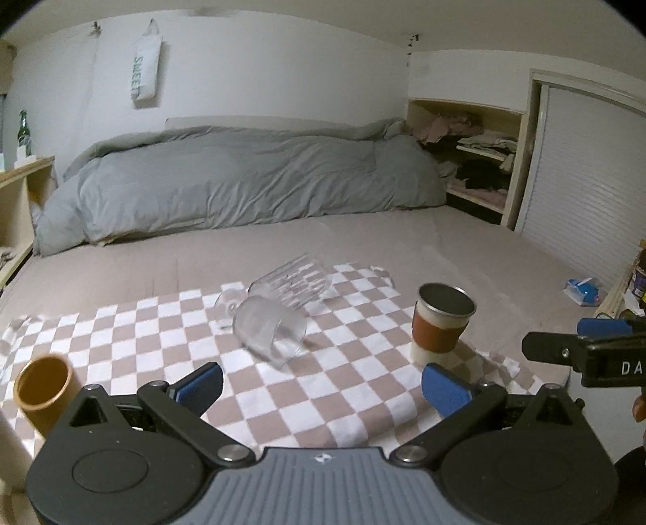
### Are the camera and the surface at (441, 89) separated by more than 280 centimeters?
Nope

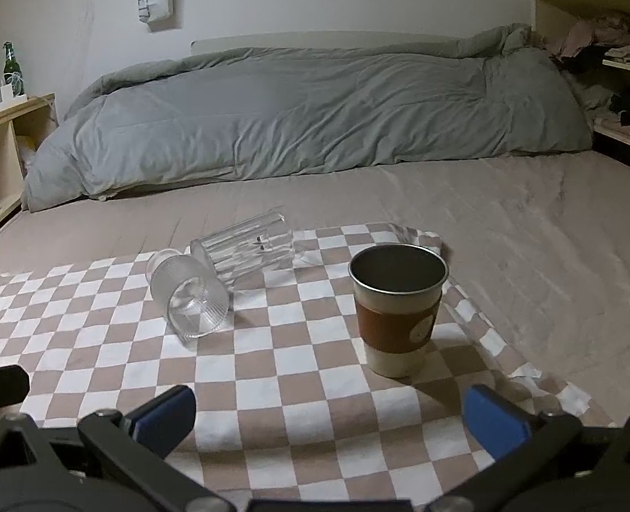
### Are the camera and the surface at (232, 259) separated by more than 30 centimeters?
Yep

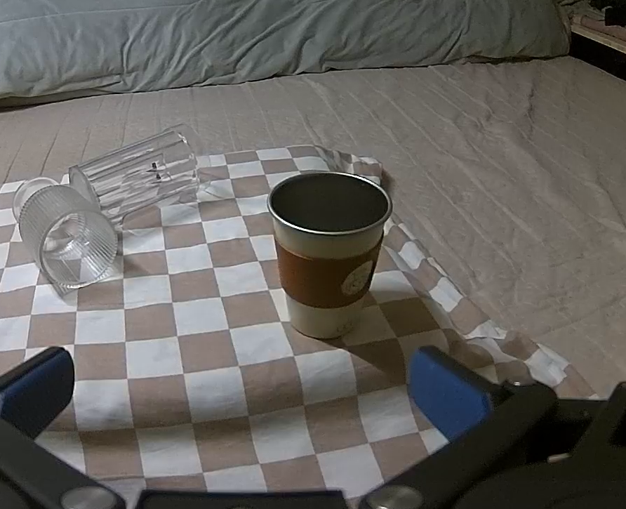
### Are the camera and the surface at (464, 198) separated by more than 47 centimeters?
Yep

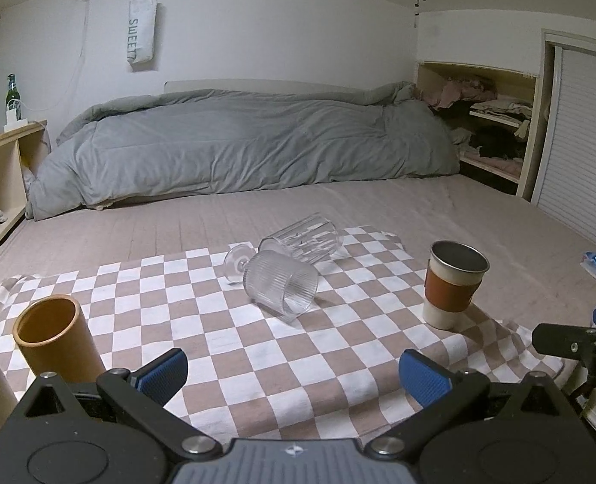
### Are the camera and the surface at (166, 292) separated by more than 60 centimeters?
Nope

